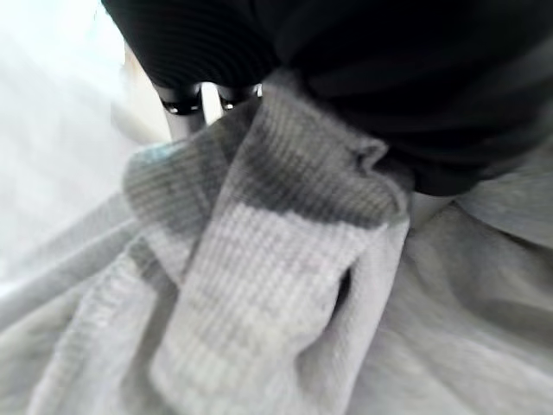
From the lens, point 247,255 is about 3 inches away.
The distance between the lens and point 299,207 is 3 inches.
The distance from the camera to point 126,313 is 3 inches.
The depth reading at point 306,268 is 3 inches.
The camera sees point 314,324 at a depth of 3 inches.
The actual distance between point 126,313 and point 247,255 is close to 2 inches.
